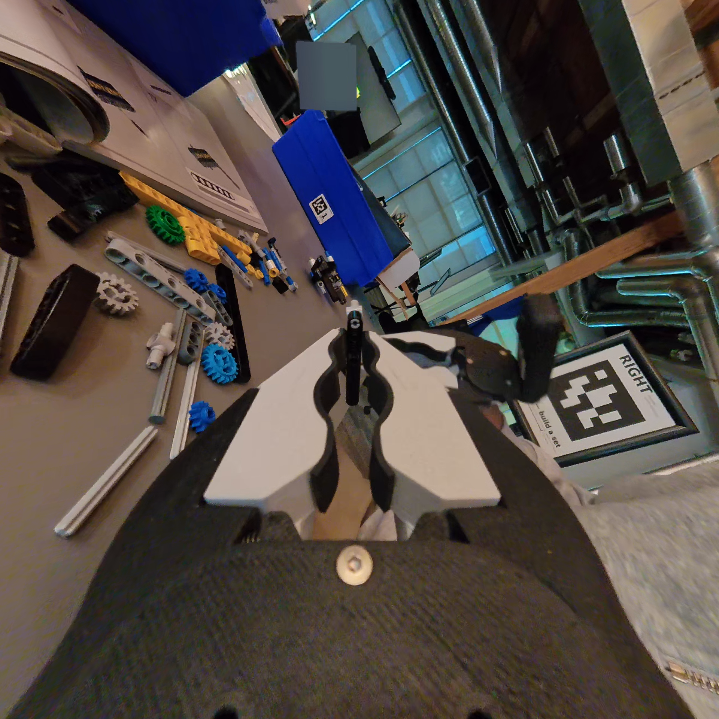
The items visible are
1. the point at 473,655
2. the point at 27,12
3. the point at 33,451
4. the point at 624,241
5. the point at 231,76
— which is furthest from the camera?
the point at 624,241

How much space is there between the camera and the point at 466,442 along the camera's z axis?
77 millimetres

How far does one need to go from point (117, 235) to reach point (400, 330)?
2.459m

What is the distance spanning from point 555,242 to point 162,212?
5.042 meters

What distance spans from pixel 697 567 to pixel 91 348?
0.343 m

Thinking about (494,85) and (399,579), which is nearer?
(399,579)

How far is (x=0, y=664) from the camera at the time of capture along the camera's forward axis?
0.211 feet

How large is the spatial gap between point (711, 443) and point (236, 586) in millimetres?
3944

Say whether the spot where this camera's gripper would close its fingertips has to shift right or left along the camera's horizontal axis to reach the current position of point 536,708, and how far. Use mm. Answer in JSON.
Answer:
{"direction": "right", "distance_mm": 22}

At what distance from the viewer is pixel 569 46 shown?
9.731 feet

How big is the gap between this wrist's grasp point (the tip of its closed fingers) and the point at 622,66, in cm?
315.3

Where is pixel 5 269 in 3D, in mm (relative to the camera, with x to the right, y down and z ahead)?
(-109, -28, 93)

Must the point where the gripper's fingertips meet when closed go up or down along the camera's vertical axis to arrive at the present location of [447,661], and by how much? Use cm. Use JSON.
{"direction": "down", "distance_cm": 5.5}

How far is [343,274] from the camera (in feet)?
1.809

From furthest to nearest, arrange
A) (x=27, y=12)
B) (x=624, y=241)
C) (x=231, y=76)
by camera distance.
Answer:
(x=624, y=241)
(x=231, y=76)
(x=27, y=12)

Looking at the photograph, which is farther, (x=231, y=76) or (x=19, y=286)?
(x=231, y=76)

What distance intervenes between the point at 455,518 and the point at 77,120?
0.203m

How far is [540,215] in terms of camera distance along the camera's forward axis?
14.723ft

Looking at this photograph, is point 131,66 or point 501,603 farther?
point 131,66

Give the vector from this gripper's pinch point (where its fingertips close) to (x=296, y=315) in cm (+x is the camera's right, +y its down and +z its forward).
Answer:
(-6.2, -2.9, 14.4)

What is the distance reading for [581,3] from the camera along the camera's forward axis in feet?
6.694

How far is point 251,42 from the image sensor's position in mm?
250

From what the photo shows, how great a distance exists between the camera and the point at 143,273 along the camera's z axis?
0.468 feet

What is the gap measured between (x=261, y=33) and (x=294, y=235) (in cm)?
19.2

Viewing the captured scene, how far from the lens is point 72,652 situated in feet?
0.145

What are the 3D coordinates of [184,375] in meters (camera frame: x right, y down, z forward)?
(-0.082, 0.007, 0.141)

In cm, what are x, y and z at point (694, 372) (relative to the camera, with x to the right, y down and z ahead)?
(287.7, 11.4, 259.4)
